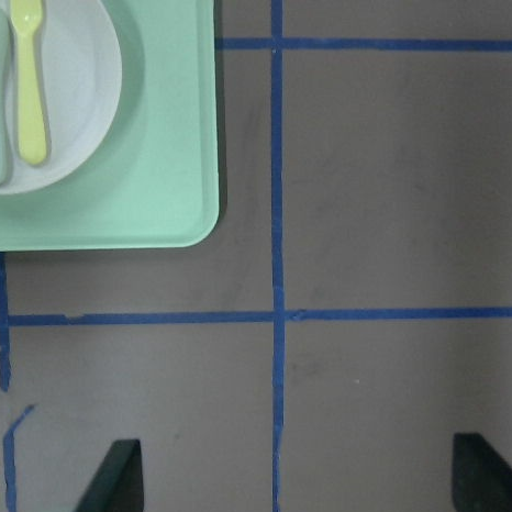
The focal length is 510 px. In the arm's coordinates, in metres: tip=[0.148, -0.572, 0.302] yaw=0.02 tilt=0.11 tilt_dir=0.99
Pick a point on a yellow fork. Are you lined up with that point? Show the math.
Yellow fork: pixel (28, 87)
Going straight down, the gripper lands at: (253, 323)
Offset right in the picture ≈ -0.184 m
Offset up in the picture ≈ 0.209 m
Picture right, in the arm's axes = (cos(yaw), sin(yaw)) = (cos(0.02), sin(0.02)) = (1.000, 0.020)
Picture up, in the arm's axes = (-sin(yaw), cos(yaw)) = (-0.020, 1.000)
Move = offset right × picture right + offset up × picture up = -0.184 × (1.000, 0.020) + 0.209 × (-0.020, 1.000) = (-0.188, 0.205) m
New position = tip + move = (0.148, -0.572) + (-0.188, 0.205) = (-0.040, -0.367) m
Distance to move = √((-0.188)² + 0.205²) = 0.278 m
Lined up (within 0.02 m)? 0.278 ≥ 0.02, so no
